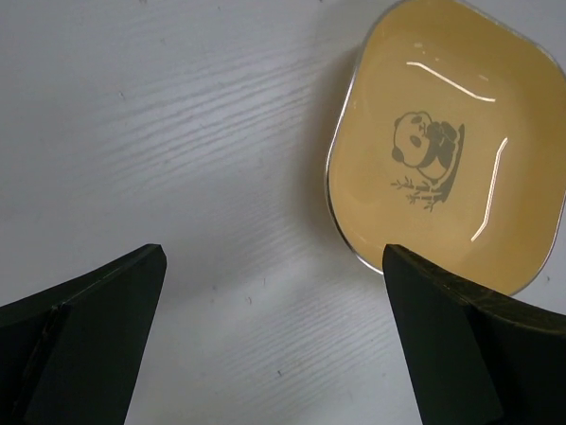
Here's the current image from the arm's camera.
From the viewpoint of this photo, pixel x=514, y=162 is 216 mm away.
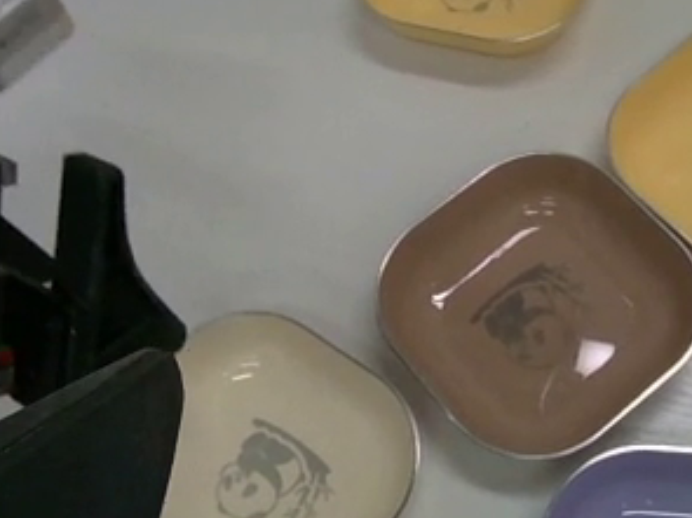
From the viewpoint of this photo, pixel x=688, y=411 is 436 mm away.
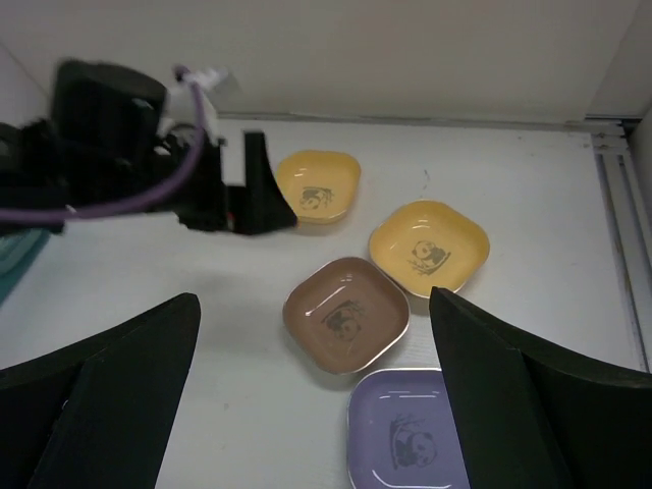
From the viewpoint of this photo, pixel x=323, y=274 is 550 mm away.
